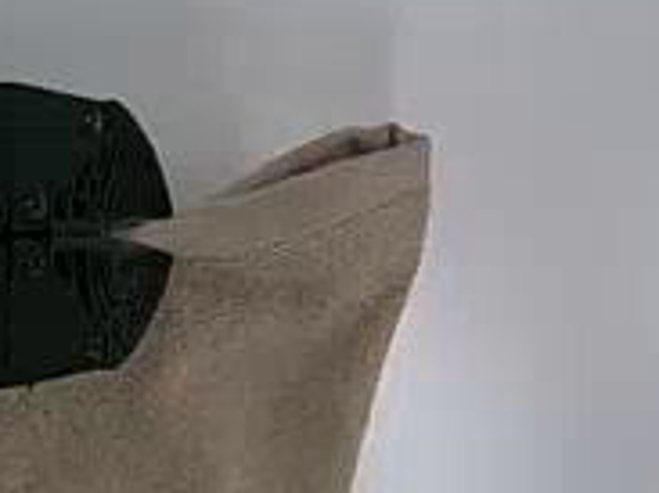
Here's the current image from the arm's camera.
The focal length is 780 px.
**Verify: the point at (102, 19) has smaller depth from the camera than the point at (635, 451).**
yes

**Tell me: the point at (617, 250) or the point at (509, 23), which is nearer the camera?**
the point at (509, 23)

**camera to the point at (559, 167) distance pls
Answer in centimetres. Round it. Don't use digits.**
thirty-nine centimetres

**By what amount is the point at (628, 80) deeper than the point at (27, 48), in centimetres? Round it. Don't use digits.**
sixteen centimetres

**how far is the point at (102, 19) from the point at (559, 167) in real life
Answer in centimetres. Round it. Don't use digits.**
twenty-three centimetres

